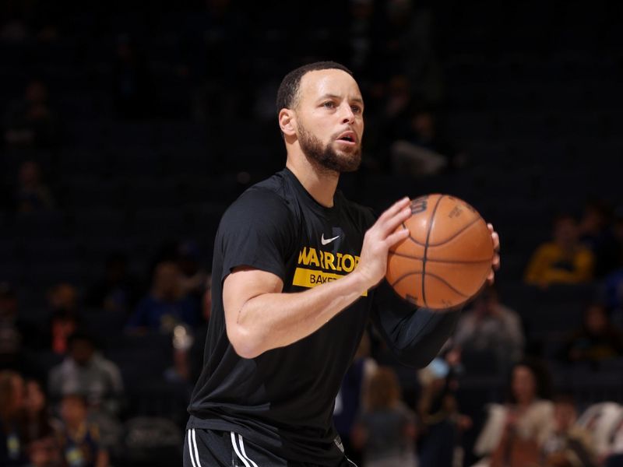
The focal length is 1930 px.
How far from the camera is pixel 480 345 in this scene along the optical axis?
17152 mm

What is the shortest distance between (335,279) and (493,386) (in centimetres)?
938

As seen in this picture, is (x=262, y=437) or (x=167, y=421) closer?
(x=262, y=437)

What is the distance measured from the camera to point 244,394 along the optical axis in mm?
6294

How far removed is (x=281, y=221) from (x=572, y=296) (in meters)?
12.9

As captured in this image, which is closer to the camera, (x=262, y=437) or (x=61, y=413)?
(x=262, y=437)

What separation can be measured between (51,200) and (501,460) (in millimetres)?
8747

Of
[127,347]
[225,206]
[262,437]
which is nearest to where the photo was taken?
[262,437]

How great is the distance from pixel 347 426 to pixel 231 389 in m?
8.81

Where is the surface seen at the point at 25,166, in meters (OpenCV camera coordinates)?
(-3.21, -0.75, 21.66)

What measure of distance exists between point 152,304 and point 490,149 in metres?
5.90

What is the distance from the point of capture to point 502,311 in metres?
17.2

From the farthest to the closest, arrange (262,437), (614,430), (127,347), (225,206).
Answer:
1. (225,206)
2. (127,347)
3. (614,430)
4. (262,437)

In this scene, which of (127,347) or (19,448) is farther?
(127,347)

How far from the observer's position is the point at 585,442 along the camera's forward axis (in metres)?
14.5

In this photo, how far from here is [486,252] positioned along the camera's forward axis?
20.7 feet

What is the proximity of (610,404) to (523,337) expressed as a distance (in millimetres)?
2448

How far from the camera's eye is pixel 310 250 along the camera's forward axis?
635cm

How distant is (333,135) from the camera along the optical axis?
638 centimetres

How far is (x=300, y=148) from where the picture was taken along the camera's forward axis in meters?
6.62

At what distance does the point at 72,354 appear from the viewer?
1663 cm

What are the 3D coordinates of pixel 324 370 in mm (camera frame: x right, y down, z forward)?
(43, 455, 6425)

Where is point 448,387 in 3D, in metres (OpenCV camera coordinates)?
(1.04, 1.17, 14.66)
